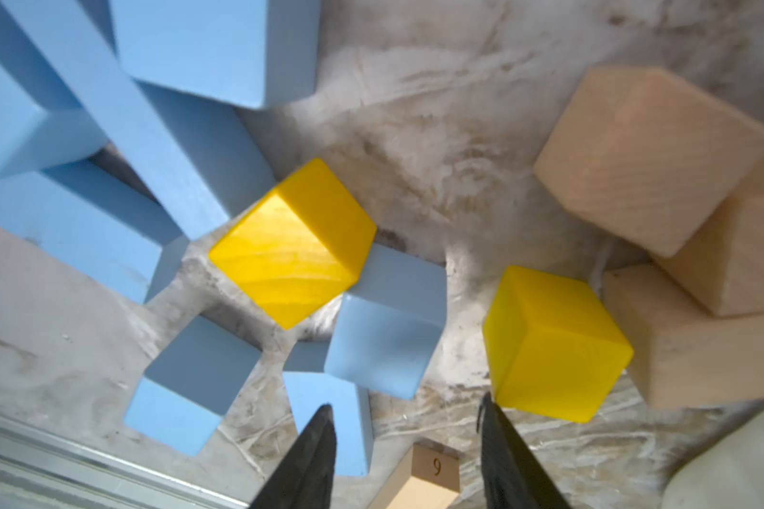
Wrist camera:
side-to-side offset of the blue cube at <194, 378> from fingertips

Left 0.078 metres.

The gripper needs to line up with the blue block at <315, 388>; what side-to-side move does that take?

Left 0.037 metres.

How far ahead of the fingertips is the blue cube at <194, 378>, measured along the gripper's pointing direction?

Approximately 0.019 metres.

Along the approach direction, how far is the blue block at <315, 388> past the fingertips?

Approximately 0.024 metres.

